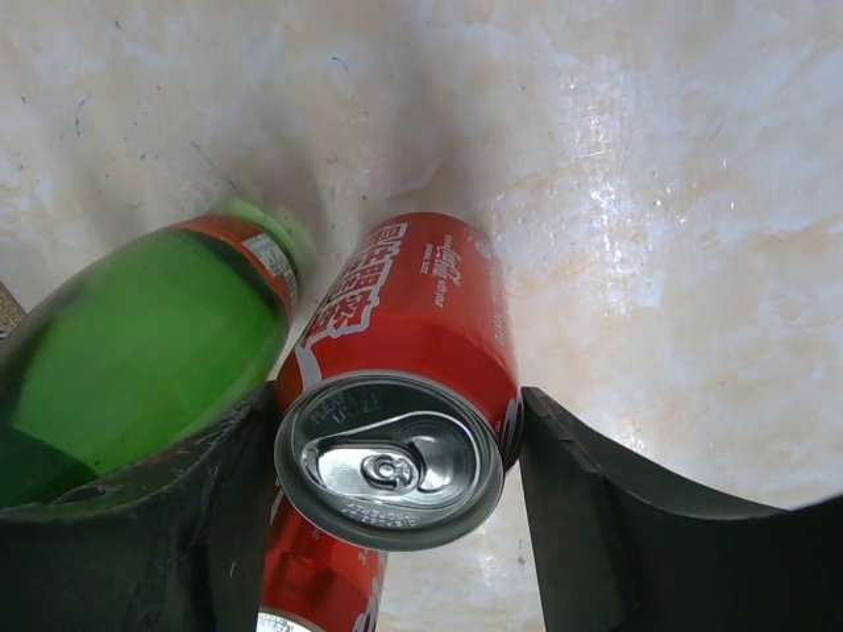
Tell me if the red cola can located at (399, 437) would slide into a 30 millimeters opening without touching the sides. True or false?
false
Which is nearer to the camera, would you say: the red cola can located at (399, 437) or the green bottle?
the red cola can
